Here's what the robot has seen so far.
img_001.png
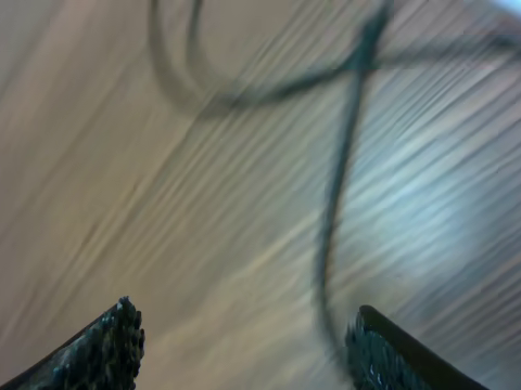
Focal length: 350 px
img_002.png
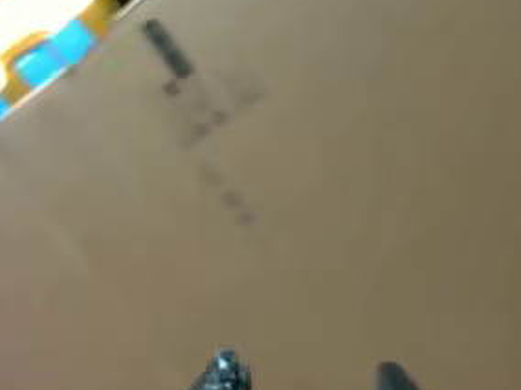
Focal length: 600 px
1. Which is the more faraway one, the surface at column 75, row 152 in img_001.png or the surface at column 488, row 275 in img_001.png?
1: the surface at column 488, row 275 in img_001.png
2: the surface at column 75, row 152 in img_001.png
2
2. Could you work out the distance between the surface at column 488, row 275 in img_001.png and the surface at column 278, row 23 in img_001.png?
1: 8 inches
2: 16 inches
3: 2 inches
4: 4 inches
1
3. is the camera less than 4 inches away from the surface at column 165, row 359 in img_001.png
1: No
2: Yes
1
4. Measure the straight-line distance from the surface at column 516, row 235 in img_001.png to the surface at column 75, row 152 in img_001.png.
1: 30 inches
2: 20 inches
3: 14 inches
3
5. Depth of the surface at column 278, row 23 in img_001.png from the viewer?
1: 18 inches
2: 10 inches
2
